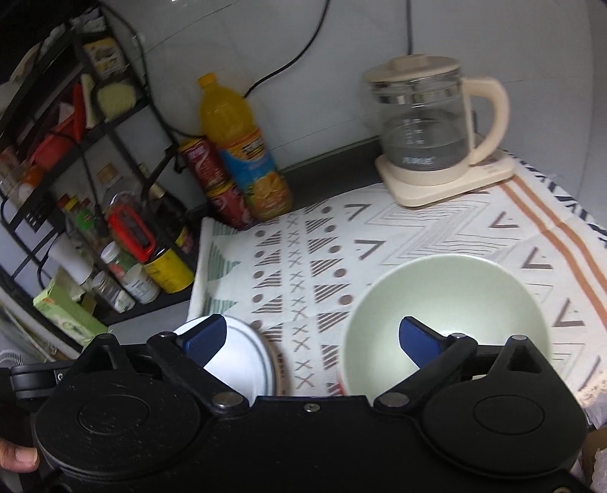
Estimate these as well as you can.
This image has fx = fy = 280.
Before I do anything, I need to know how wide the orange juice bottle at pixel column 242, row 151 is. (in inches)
2.9 inches
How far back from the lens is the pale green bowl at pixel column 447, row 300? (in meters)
0.218 meters
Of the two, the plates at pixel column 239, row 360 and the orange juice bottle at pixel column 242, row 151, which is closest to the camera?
the plates
